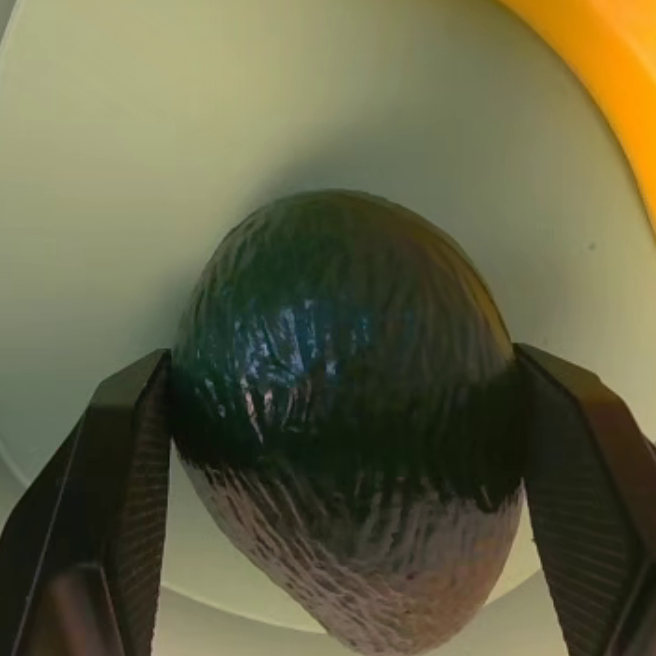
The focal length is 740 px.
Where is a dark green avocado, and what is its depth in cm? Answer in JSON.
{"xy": [345, 412], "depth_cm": 10.7}
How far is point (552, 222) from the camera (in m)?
0.17
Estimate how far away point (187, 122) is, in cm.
14.0
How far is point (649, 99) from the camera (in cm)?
15.5
